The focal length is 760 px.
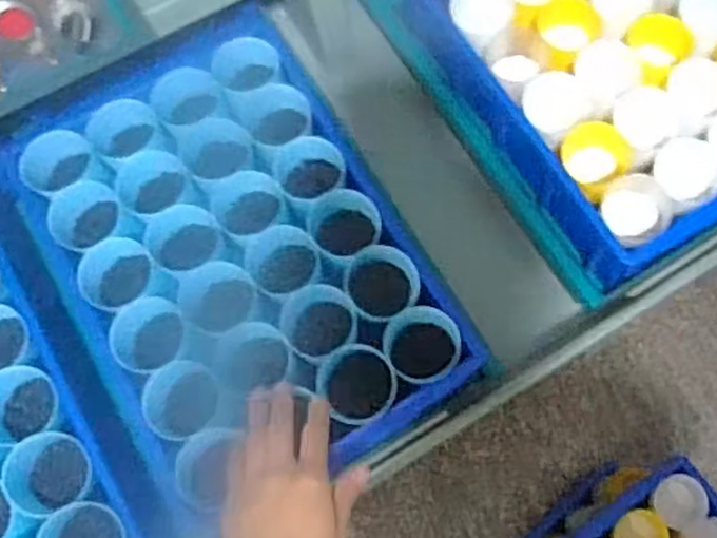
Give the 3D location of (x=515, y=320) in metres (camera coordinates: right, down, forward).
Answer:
(0.196, 0.063, 0.919)

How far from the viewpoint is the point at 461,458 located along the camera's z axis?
1.280 meters

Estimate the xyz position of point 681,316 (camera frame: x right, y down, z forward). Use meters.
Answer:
(0.591, 0.088, 1.321)

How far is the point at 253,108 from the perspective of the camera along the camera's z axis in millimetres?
735

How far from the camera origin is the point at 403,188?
963 millimetres

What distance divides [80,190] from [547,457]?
2.862 ft

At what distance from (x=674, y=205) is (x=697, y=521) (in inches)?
16.95

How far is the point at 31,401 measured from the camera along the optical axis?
0.696 m

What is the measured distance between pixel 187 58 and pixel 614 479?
2.598 feet

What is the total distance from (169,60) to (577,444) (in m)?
0.874

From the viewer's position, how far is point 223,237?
0.703 meters

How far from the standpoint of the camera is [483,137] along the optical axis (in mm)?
800

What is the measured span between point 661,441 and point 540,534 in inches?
10.15

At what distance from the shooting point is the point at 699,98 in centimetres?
70.4

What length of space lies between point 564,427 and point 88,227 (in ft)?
2.807

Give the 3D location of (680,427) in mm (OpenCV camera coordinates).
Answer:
(548, 269, 1228)

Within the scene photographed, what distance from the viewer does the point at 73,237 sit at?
2.352 ft

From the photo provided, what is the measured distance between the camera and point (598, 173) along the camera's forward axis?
70.3 centimetres
